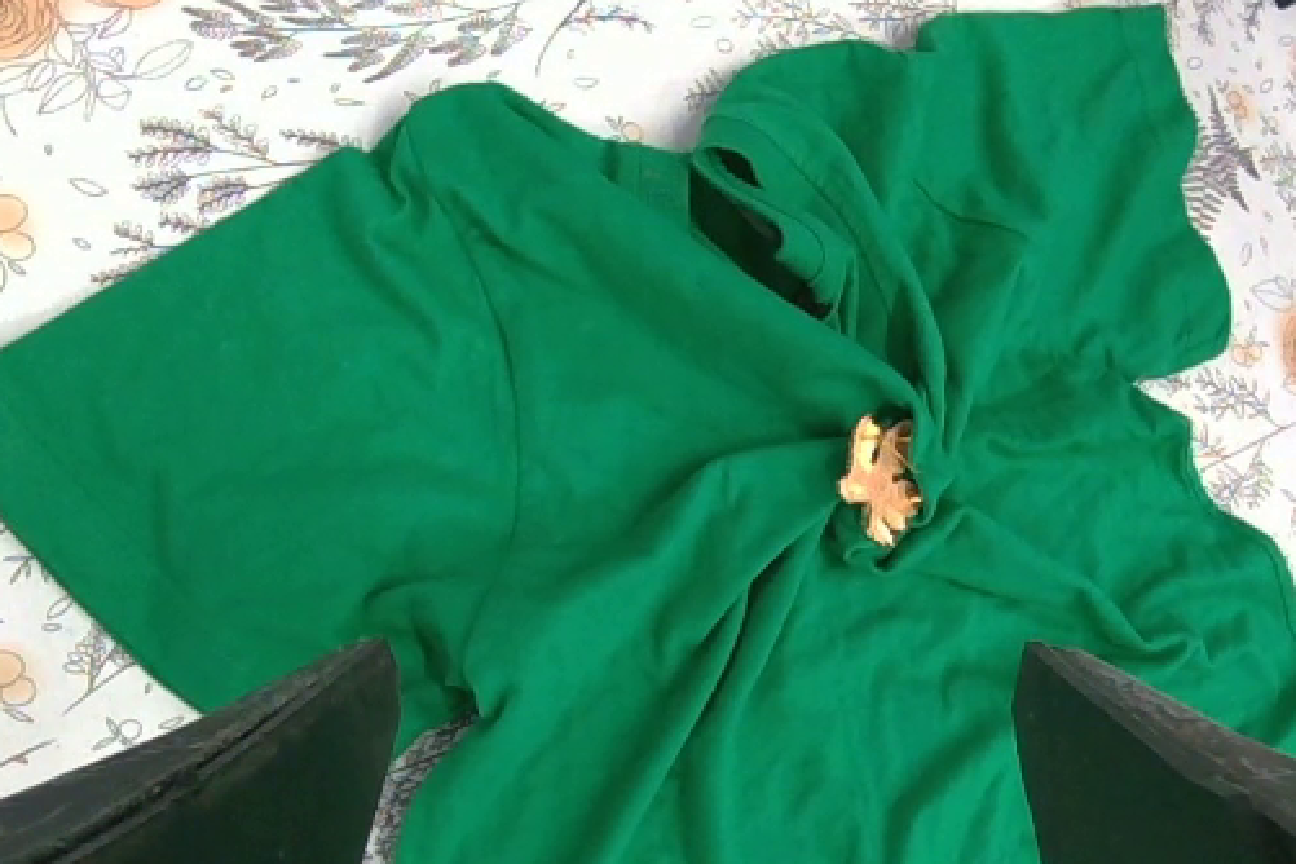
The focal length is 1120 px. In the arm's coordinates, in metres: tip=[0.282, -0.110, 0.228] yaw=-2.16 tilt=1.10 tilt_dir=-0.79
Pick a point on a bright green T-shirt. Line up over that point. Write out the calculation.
Bright green T-shirt: at (448, 415)
Where the gripper would land: (455, 709)
Error right in the image ~ -0.006 m
Error up in the image ~ 0.092 m
Image right, in the arm's axes = (cos(yaw), sin(yaw)) = (cos(-2.16), sin(-2.16)) = (-0.556, -0.831)
Image up, in the arm's axes = (-sin(yaw), cos(yaw)) = (0.831, -0.556)
Move = error right * image right + error up * image up = -0.006 * (-0.556, -0.831) + 0.092 * (0.831, -0.556) = (0.080, -0.046) m
New position = tip + move = (0.282, -0.110) + (0.080, -0.046) = (0.362, -0.156) m
Distance to move = sqrt(0.080**2 + (-0.046)**2) = 0.092 m
Already lined up (within 0.02 m)? 0.092 >= 0.02, so no
